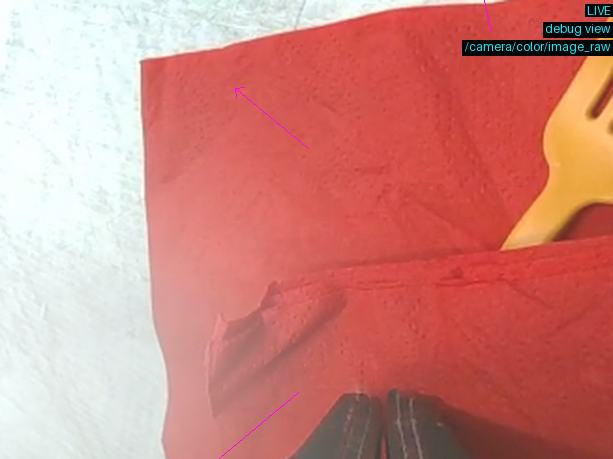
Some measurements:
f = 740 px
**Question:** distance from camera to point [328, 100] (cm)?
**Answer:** It's roughly 16.4 cm from the lens.

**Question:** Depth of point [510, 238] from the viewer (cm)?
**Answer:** It's 13.1 cm away.

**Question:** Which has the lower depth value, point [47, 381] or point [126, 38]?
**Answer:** That's point [126, 38].

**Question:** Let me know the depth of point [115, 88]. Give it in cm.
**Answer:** It's roughly 21.9 cm from the lens.

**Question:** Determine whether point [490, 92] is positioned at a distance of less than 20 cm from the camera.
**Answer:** yes

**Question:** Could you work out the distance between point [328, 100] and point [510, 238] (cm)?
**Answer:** About 5.4 cm apart.

